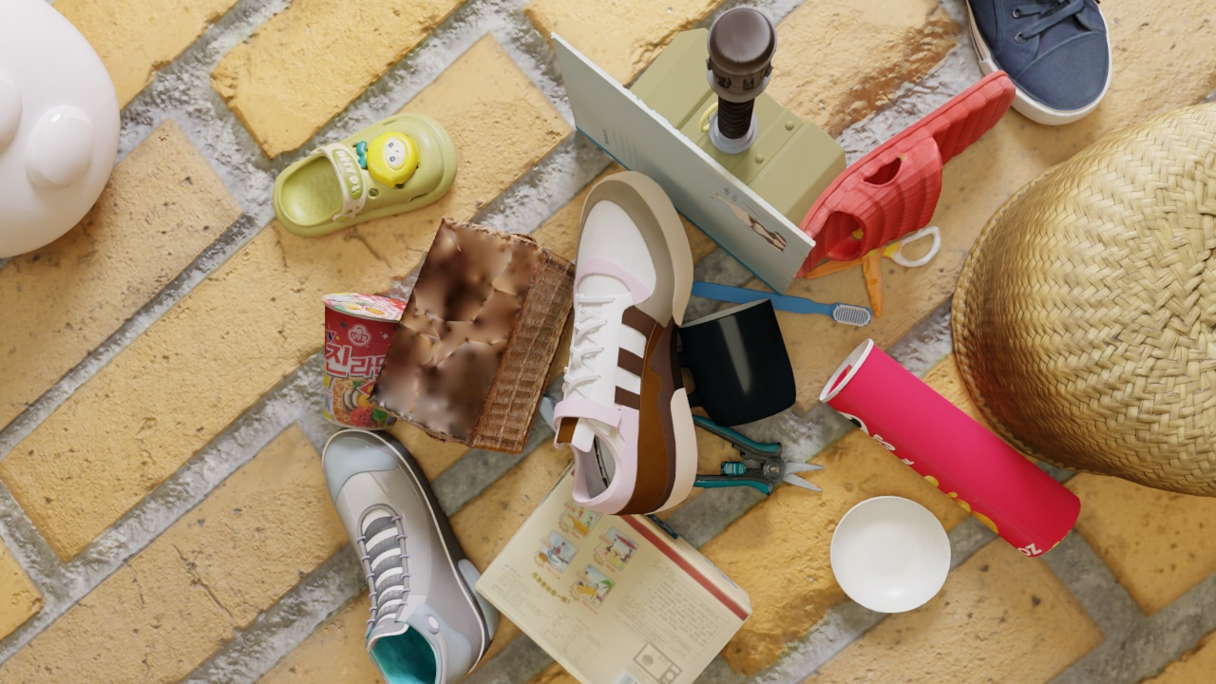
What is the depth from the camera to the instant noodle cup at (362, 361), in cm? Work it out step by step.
Edges: (364, 294), (352, 427)
Actual size parallel to the image plane: about 12.5 cm
Size in pixels = sqrt((364 - 352)^2 + (427 - 294)^2) = 134 px
Focal length: about 870 px
Distance from the camera = focal length * actual size / size in pixels = 870 * 12.5 / 134 = 81.2 cm
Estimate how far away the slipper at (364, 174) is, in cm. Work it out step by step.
Edges: (275, 214), (453, 143)
Actual size parallel to the image plane: about 18.0 cm
Size in pixels = sqrt((453 - 275)^2 + (214 - 143)^2) = 192 px
Distance from the camera = focal length * actual size / size in pixels = 870 * 18.0 / 192 = 81.6 cm
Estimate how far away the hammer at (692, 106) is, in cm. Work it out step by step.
Edges: (676, 36), (840, 173)
Actual size parallel to the image plane: about 15.9 cm
Size in pixels = sqrt((840 - 676)^2 + (173 - 36)^2) = 214 px
Distance from the camera = focal length * actual size / size in pixels = 870 * 15.9 / 214 = 64.6 cm
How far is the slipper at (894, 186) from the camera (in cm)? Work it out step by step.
Edges: (802, 230), (1015, 88)
Actual size parallel to the image plane: about 21.5 cm
Size in pixels = sqrt((1015 - 802)^2 + (230 - 88)^2) = 256 px
Distance from the camera = focal length * actual size / size in pixels = 870 * 21.5 / 256 = 73.1 cm
